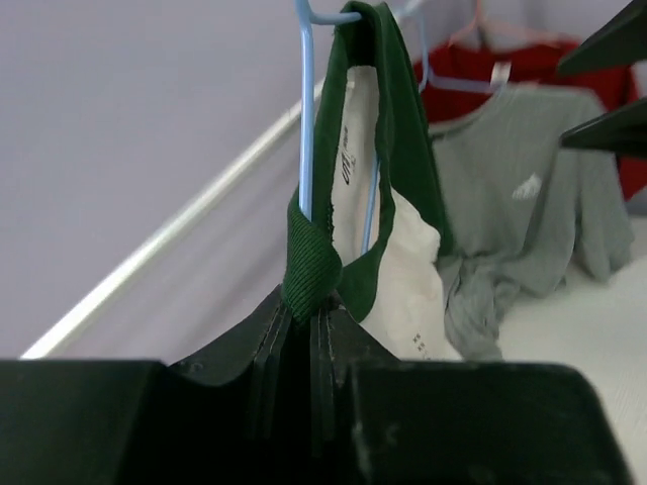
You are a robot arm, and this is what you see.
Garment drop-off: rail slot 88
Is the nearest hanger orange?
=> Blue
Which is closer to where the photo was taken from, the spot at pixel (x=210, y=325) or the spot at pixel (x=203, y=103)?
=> spot at pixel (x=203, y=103)
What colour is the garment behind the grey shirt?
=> Red
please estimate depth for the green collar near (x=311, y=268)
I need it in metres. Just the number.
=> 0.121
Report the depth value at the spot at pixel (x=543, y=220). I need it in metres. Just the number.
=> 0.670
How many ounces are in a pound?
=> 16 ounces
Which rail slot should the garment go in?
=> The garment should go in rail slot 88.
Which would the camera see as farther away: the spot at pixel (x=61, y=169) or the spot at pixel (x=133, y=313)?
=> spot at pixel (x=133, y=313)
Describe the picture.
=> A dark gripper is close to a green and white garment on a hanger, with other clothes hanging behind it and a pale rail running diagonally across a plain wall.
